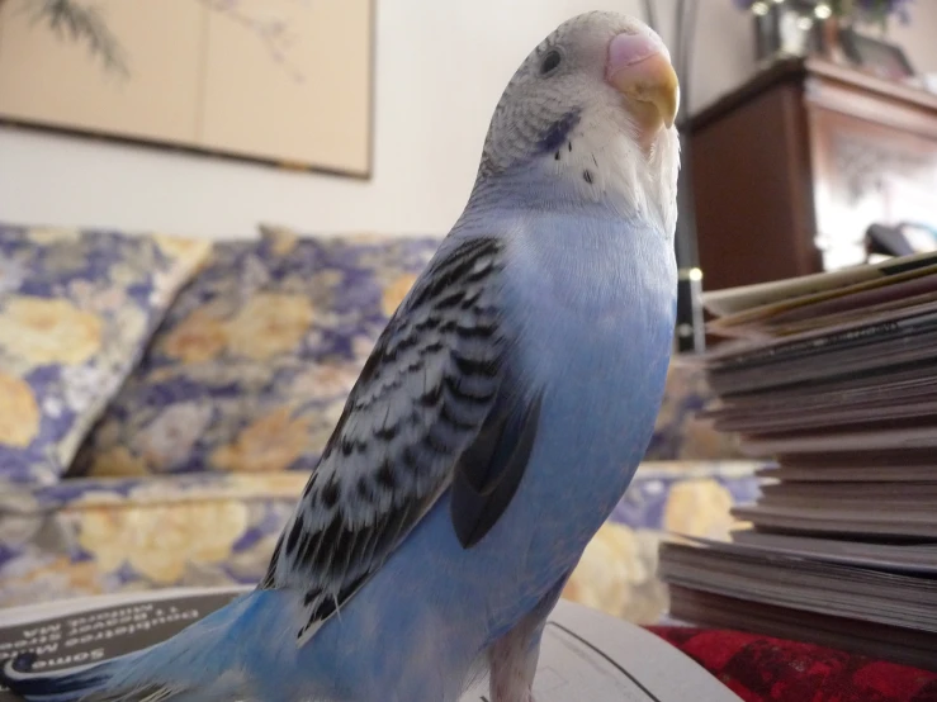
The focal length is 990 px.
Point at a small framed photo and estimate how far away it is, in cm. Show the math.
Position in the image: (875, 56)
Opposite edges: (840, 37), (913, 75)
Apparent size = √((913 − 840)² + (75 − 37)²) = 82 px
Physical size ≈ 14.1 cm
Depth = focal length × physical size ÷ apparent size = 990 × 14.1 ÷ 82 = 170.2 cm
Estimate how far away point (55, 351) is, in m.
0.93
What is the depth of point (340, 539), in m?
0.39
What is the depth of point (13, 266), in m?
0.99
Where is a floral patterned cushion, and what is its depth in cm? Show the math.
Position in the image: (256, 357)
Opposite edges: (71, 474), (431, 238)
Apparent size = √((431 − 71)² + (474 − 238)²) = 430 px
Physical size ≈ 44.1 cm
Depth = focal length × physical size ÷ apparent size = 990 × 44.1 ÷ 430 = 101.5 cm
